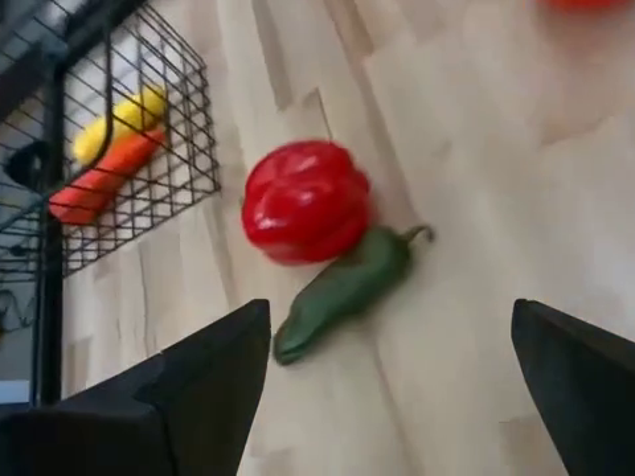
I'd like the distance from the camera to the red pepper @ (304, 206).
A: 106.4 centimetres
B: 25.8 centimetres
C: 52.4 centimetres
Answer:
B
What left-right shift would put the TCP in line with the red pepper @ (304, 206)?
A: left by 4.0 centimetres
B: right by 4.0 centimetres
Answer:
A
